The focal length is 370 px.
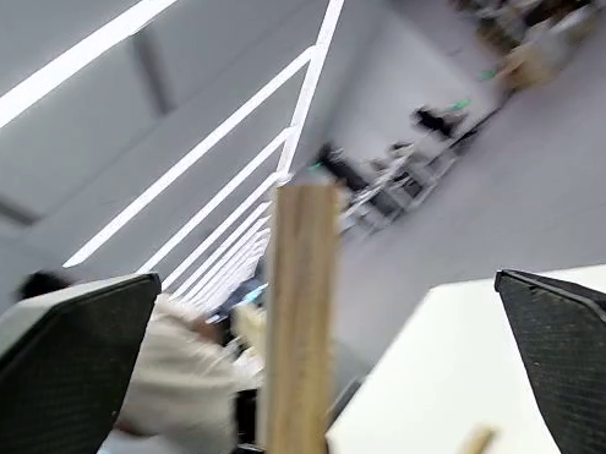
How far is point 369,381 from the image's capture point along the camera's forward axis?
0.790 metres

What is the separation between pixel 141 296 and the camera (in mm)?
92

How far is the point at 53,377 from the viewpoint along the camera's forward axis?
0.060 meters

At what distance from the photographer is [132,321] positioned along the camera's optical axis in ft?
0.287

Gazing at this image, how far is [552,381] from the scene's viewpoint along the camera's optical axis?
0.072 metres

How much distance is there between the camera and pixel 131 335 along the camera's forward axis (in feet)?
0.283

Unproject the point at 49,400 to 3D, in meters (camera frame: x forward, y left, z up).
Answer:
(0.059, 0.040, -0.028)

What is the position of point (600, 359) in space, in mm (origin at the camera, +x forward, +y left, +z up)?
(59, -51, -22)

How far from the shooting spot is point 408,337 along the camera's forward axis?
782 millimetres

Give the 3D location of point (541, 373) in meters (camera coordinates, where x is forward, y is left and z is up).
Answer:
(0.076, -0.052, -0.032)

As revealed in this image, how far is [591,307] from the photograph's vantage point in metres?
0.062

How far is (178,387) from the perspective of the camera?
0.952 meters

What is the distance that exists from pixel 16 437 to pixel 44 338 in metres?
0.014
